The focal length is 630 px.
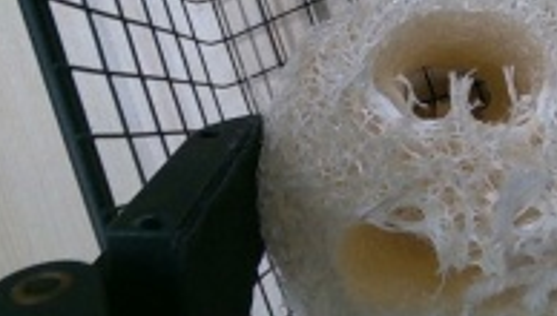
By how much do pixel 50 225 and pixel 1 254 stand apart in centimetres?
1.9

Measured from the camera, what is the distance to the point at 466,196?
0.248 feet

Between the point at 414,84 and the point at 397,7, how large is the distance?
0.011 meters

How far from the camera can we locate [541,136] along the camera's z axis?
0.243 feet

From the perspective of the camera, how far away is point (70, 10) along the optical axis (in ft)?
0.662

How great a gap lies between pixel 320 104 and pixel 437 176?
0.72 inches

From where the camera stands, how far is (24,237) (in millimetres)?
211

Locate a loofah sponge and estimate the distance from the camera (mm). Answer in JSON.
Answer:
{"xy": [472, 179], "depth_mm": 76}

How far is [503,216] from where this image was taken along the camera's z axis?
7.4 centimetres

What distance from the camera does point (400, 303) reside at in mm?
79

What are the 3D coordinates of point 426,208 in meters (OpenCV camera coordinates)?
(0.019, 0.006, 0.077)

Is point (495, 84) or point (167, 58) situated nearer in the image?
point (495, 84)

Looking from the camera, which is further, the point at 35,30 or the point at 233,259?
the point at 35,30

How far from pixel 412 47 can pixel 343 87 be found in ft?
0.037

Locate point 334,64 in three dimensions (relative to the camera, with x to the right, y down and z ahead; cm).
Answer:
(0.8, -1.3, 8.3)

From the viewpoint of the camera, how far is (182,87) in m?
0.193

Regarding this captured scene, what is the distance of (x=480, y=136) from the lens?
2.99 inches

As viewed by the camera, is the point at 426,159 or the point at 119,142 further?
the point at 119,142
